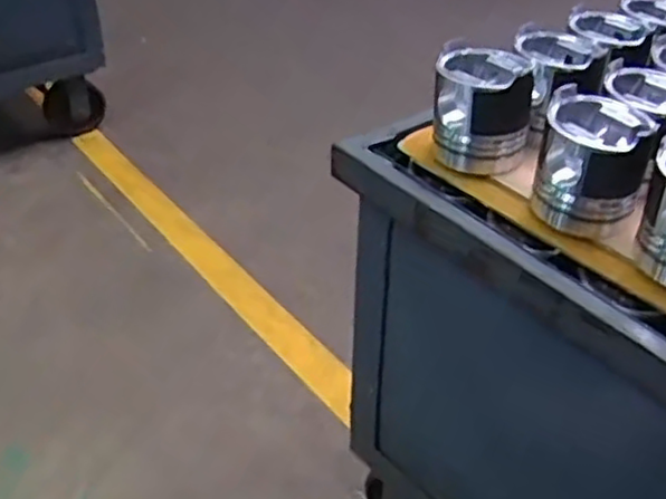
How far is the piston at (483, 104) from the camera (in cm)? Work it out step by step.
Edges: (483, 47), (483, 176)
Real span ≈ 13.4 cm
Span in the image = 176 − 47 = 129 px
Focal length ≈ 760 px
Distance from the camera = focal length × real span ÷ span in the image = 760 × 13.4 ÷ 129 = 78.9 cm
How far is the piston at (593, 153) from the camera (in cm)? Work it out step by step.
Edges: (611, 98), (572, 236)
Real span ≈ 13.4 cm
Span in the image = √((611 − 572)² + (236 − 98)²) = 143 px
Distance from the camera = focal length × real span ÷ span in the image = 760 × 13.4 ÷ 143 = 71.2 cm
